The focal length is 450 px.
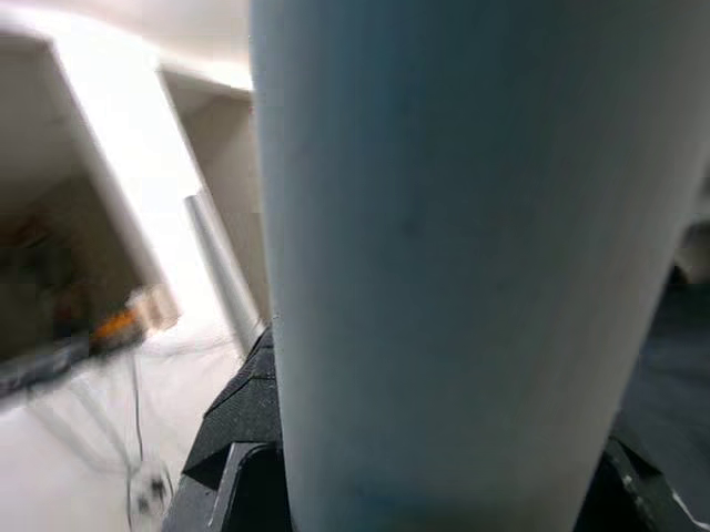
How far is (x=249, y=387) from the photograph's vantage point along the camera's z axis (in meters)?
0.070

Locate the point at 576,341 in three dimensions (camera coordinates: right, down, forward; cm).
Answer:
(2.3, 0.9, 4.7)

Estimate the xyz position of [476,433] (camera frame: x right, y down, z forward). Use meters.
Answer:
(0.014, 0.020, 0.050)

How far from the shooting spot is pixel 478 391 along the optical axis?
0.157 ft

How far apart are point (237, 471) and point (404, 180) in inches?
1.75

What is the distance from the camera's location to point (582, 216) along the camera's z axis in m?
0.041

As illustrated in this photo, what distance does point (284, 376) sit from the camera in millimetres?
57

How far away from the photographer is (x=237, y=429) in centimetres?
6.4

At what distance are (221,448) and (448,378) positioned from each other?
0.035 meters

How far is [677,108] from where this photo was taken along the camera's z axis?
4.0 cm

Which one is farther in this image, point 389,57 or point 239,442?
point 239,442

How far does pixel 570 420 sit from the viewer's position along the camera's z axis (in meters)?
0.052

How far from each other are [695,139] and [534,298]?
0.021 metres

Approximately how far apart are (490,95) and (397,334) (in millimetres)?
24

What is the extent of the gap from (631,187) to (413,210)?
0.066 feet

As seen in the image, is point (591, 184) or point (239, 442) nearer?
point (591, 184)

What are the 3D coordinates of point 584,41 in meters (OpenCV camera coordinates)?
(0.018, -0.017, 0.036)

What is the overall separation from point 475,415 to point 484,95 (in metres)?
0.033

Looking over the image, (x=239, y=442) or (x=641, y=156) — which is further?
(x=239, y=442)

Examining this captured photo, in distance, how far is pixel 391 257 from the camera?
0.143 feet

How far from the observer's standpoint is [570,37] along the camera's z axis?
0.035 meters
